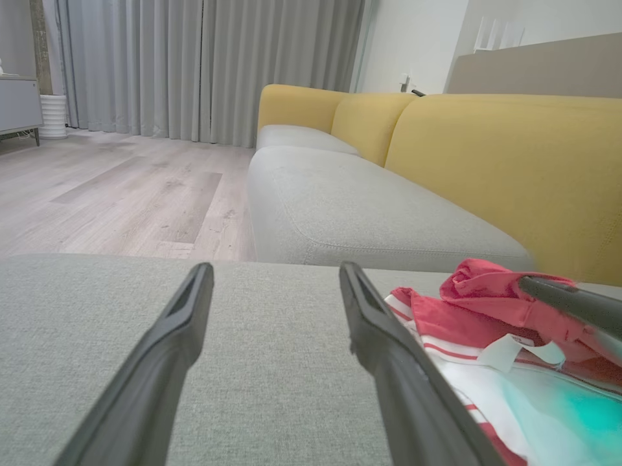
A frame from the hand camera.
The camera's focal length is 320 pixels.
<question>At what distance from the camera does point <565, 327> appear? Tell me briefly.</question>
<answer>I'd estimate 9.3 inches.</answer>
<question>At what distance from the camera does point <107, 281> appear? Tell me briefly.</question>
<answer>I'd estimate 12.0 inches.</answer>
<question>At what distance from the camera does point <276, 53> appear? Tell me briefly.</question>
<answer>I'd estimate 127.7 inches.</answer>
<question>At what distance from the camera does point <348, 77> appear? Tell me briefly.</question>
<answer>I'd estimate 136.2 inches.</answer>
